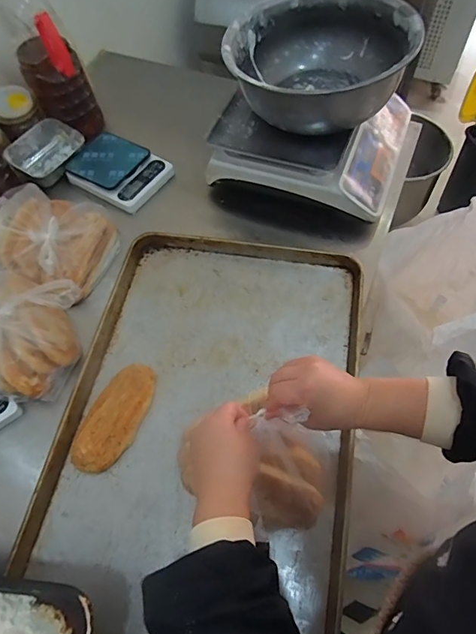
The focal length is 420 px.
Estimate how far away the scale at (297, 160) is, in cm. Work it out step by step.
Edges: (207, 137), (405, 137)
Real size ≈ 38.2 cm
Apparent size = 405 - 207 = 198 px
Depth = focal length · real size / apparent size = 420 · 38.2 / 198 = 81.0 cm
